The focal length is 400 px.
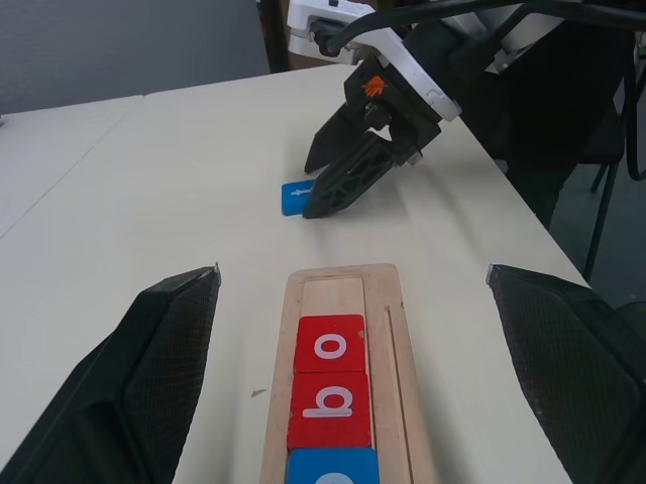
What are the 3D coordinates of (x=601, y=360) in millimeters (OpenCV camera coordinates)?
(45, 19, 63)

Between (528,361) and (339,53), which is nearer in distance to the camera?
(528,361)

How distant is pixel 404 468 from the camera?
0.388 ft

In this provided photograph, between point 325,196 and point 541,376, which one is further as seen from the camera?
point 325,196

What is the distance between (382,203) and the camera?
10.38 inches

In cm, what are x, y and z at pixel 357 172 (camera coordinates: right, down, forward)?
(2.1, -4.4, 24.0)

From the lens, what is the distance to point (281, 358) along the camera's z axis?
154mm

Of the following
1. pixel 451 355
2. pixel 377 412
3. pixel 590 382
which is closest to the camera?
pixel 590 382

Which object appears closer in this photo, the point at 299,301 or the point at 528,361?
the point at 528,361

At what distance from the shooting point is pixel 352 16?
0.216 meters

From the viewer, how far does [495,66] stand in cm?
22.9

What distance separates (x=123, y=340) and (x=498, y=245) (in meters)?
0.204

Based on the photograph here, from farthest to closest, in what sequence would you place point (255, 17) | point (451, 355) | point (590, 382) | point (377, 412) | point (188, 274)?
point (255, 17) → point (451, 355) → point (377, 412) → point (188, 274) → point (590, 382)

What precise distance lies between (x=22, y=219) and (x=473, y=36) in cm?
36.8

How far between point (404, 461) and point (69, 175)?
0.408 meters

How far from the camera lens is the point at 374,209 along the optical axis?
0.259 metres

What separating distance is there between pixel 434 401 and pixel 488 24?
196 millimetres

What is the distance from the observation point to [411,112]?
23.2 cm

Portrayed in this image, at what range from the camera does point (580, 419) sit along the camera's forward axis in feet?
0.227

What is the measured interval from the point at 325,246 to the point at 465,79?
0.413ft

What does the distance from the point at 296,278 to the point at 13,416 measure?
0.146m

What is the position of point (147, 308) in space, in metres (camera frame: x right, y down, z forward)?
(-0.032, 0.011, 0.073)

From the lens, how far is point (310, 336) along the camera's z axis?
0.158 metres
